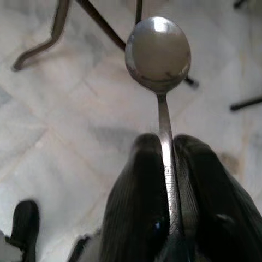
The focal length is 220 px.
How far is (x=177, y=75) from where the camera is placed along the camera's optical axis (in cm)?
12.1

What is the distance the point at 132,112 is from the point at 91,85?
17.0cm

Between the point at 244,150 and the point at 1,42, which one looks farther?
the point at 1,42

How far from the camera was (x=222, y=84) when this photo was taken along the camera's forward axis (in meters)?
0.772

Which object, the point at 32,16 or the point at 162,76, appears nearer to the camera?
the point at 162,76

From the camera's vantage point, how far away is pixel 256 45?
0.827m

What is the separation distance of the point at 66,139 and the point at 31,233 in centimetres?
26.8

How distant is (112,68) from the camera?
0.748m

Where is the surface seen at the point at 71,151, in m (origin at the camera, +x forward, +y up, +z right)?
(0.669, -0.061, -0.179)

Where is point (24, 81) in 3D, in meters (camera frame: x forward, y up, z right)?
(0.754, 0.172, -0.365)

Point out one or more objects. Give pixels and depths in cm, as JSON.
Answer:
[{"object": "shiny metal spoon", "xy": [158, 51], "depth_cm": 12.0}]

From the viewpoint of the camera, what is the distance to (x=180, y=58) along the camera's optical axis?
12.1 centimetres

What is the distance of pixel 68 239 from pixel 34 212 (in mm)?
121

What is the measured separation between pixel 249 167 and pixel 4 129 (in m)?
0.760

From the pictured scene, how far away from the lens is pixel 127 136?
675 millimetres

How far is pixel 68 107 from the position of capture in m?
0.711

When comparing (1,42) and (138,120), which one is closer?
(138,120)

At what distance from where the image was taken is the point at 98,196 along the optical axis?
631 mm
